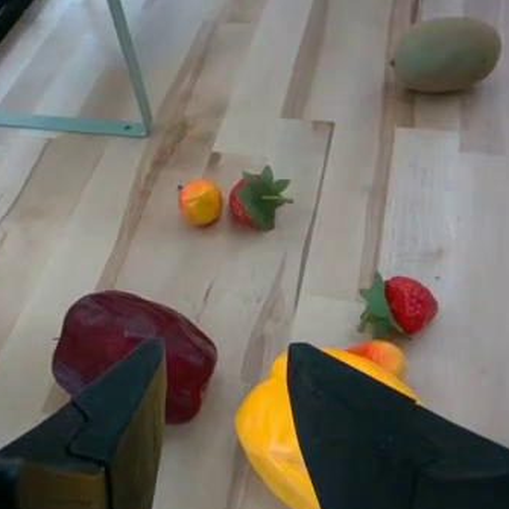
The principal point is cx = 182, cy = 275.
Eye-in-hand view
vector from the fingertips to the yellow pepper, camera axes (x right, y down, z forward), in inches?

(1.0, 1.6, 3.9)

